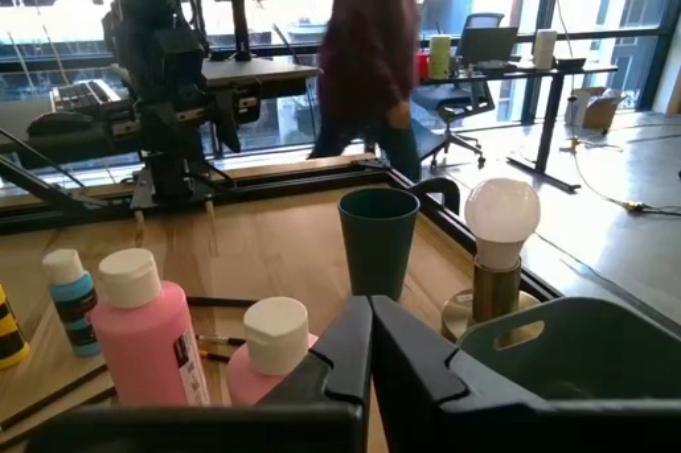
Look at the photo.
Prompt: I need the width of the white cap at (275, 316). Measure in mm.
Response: Probably around 24 mm.

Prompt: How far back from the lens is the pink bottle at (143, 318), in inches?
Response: It's roughly 8.8 in from the lens.

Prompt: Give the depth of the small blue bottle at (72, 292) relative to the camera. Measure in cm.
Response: 36.4 cm, roughly.

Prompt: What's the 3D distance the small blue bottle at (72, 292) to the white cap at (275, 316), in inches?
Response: I get 10.8 in.

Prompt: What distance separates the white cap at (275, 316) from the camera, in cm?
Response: 17.7 cm.

